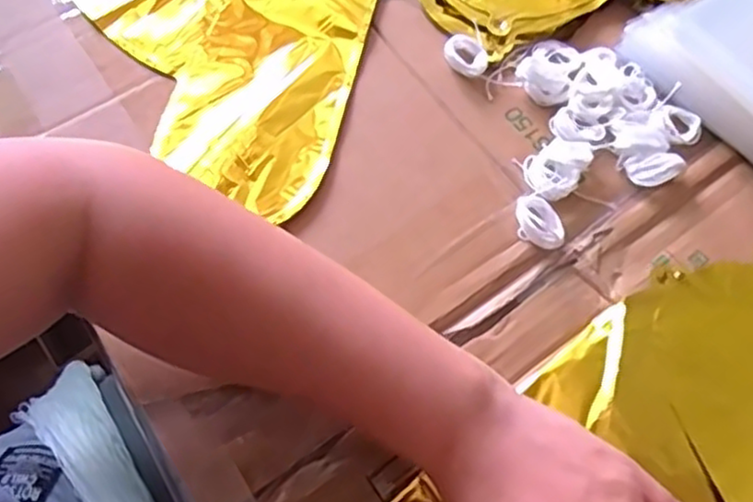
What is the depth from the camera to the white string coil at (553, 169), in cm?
42.3
